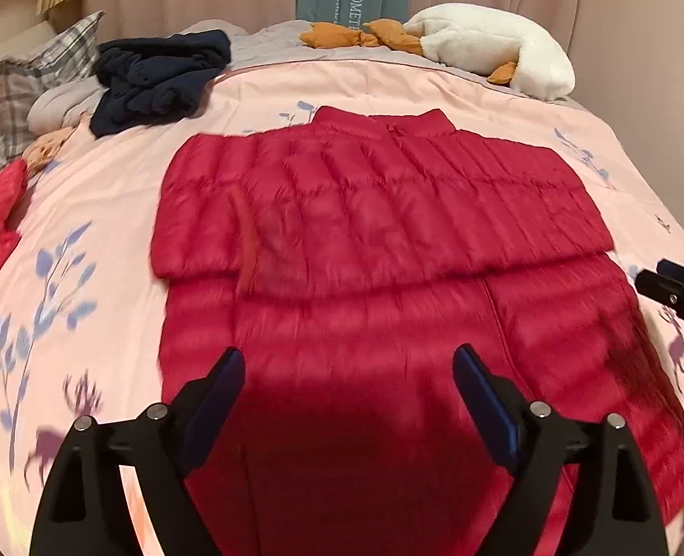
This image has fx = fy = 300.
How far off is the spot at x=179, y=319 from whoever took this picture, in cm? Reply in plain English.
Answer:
The distance from the camera to the spot at x=179, y=319 is 16.9 cm.
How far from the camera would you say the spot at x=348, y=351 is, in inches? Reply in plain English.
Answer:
The range from the camera to the spot at x=348, y=351 is 6.2 in.
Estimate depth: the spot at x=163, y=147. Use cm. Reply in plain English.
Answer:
From the viewpoint of this photo, the spot at x=163, y=147 is 35.2 cm away.
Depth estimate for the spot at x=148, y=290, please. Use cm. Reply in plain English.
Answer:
In camera coordinates, the spot at x=148, y=290 has a depth of 20.3 cm.
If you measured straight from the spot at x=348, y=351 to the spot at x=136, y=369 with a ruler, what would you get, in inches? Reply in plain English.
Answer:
The spot at x=136, y=369 lies at a distance from the spot at x=348, y=351 of about 5.7 in.
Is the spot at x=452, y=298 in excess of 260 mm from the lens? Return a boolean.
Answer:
false
